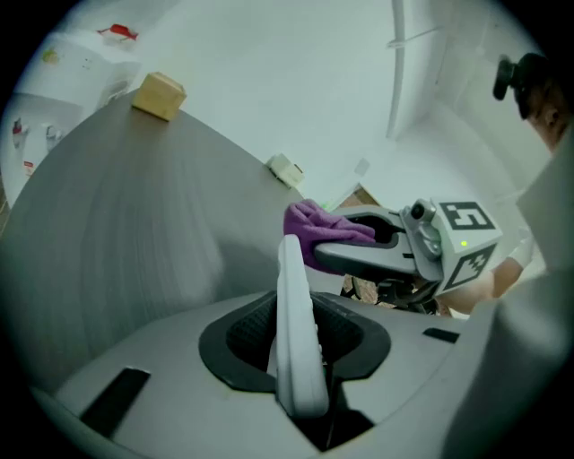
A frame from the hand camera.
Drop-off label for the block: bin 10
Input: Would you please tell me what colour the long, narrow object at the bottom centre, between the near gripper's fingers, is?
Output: The long, narrow object is white.
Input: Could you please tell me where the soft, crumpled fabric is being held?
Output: In the other gripper's jaws
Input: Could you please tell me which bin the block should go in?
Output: Bin 10
Input: Please tell me the depth of the spot located at <294, 287> as seen from the camera. Tell me briefly.
Output: The depth is 0.096 meters.
Input: Next, the distance between the spot located at <294, 287> and the spot at pixel <196, 155>. Tell me briefly.
Output: Close to 0.323 meters.
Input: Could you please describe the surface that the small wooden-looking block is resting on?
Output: It is resting on a smooth grey tabletop.
